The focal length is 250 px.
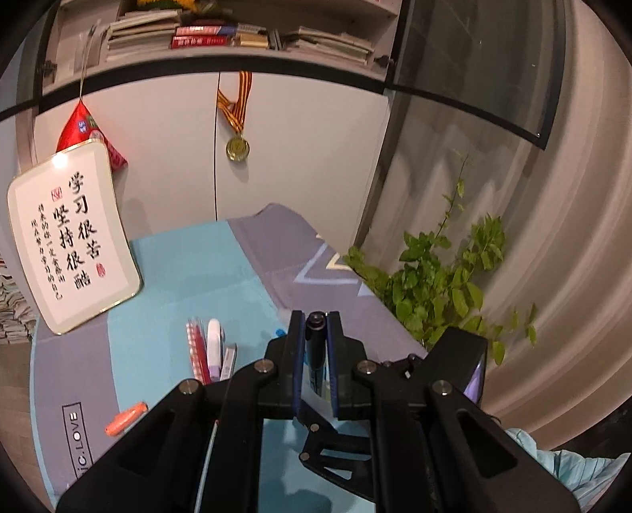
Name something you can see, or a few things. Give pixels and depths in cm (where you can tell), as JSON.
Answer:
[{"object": "blue-grey mat", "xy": [189, 268], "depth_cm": 36.5}, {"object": "medal", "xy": [237, 148], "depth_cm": 54.8}, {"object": "black pen", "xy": [316, 348], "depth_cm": 11.9}, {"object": "leafy plant", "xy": [437, 284]}, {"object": "framed calligraphy board", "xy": [74, 244]}, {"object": "white corrector", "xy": [214, 342], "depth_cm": 25.4}]

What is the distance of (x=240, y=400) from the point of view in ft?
0.206

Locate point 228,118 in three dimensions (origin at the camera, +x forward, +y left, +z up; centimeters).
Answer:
(48.4, 20.7, 32.5)

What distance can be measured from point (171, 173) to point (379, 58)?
73.5cm

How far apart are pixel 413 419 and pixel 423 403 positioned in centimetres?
1.0

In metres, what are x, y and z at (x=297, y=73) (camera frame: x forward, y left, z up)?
(0.511, 0.050, 0.480)

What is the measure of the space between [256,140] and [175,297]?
44.6cm

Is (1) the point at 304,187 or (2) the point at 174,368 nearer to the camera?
(2) the point at 174,368

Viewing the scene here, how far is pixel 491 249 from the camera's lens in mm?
540

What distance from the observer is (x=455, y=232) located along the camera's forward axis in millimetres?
658

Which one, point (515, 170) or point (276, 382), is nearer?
point (276, 382)

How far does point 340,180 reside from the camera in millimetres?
784

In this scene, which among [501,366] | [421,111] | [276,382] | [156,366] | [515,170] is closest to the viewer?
[276,382]

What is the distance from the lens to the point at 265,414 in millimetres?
67

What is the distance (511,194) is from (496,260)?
202 mm

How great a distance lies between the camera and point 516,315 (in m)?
0.507

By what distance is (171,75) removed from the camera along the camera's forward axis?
1.200ft

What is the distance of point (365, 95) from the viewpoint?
0.612m
